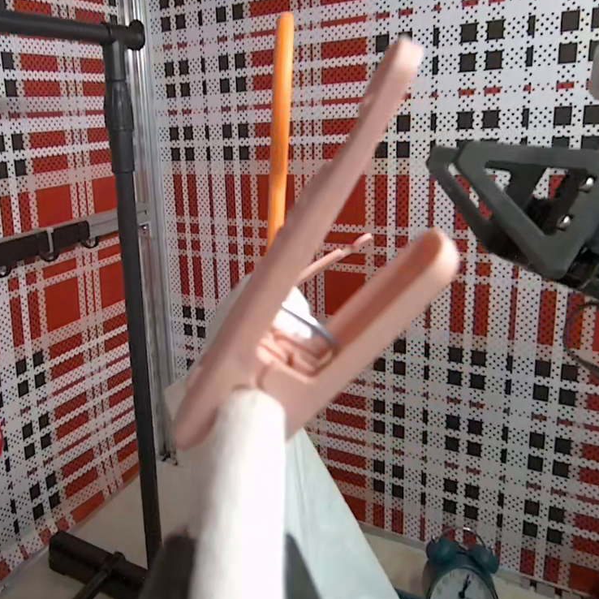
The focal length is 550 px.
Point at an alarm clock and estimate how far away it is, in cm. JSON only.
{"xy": [456, 575], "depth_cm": 67.1}
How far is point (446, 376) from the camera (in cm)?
80.9
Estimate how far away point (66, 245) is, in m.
0.822
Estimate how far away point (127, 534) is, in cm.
87.8
